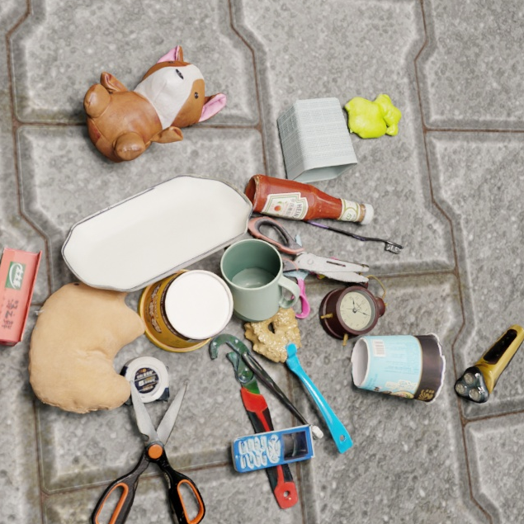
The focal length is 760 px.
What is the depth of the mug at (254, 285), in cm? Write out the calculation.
Edge pixels: (235, 242), (274, 315)
Actual size parallel to the image plane: about 11.6 cm
Size in pixels = sqrt((274 - 235)^2 + (315 - 242)^2) = 83 px
Distance from the camera = focal length * actual size / size in pixels = 760 * 11.6 / 83 = 106.2 cm
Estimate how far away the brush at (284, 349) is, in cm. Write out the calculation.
Edge pixels: (278, 311), (342, 452)
Actual size parallel to the image plane: about 23.1 cm
Size in pixels = sqrt((342 - 278)^2 + (452 - 311)^2) = 155 px
Distance from the camera = focal length * actual size / size in pixels = 760 * 23.1 / 155 = 113.3 cm
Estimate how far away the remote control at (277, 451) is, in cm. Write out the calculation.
Edge pixels: (232, 456), (312, 441)
Actual size parallel to the image plane: about 11.8 cm
Size in pixels = sqrt((312 - 232)^2 + (456 - 441)^2) = 81 px
Distance from the camera = focal length * actual size / size in pixels = 760 * 11.8 / 81 = 110.7 cm
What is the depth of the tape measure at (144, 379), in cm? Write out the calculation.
Edge pixels: (120, 373), (168, 373)
Actual size parallel to the image plane: about 6.6 cm
Size in pixels = 168 - 120 = 48 px
Distance from the camera = focal length * actual size / size in pixels = 760 * 6.6 / 48 = 104.5 cm
